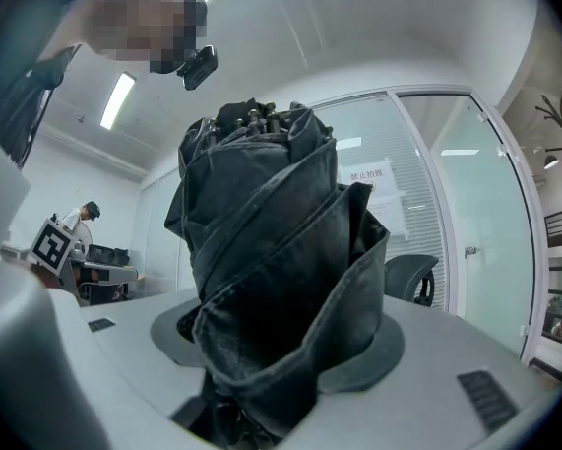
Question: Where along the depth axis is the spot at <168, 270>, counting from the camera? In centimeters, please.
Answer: ~142.9cm

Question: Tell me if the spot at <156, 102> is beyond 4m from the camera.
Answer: no

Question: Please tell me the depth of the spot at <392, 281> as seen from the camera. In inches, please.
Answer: ~15.3in

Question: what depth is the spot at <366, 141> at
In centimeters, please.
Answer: ~77.9cm

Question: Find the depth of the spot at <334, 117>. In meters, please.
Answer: ~0.897m

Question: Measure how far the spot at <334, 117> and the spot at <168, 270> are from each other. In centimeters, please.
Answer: ~217.9cm

